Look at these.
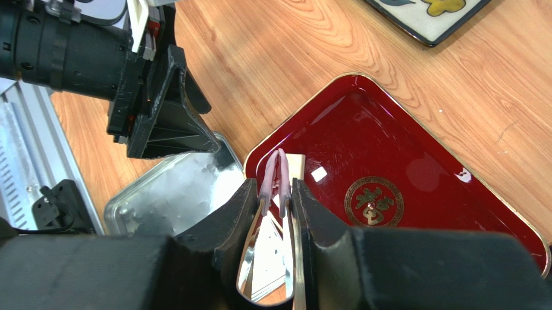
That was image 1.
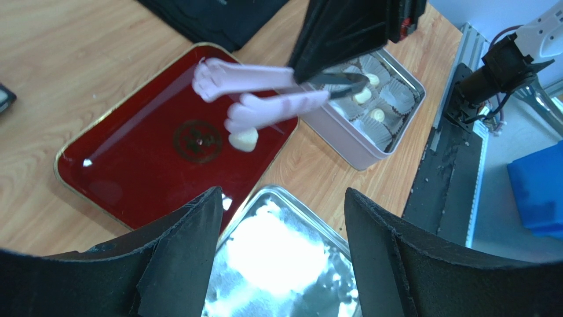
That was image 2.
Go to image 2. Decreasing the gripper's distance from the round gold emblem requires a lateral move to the left.
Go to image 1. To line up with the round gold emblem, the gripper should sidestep right.
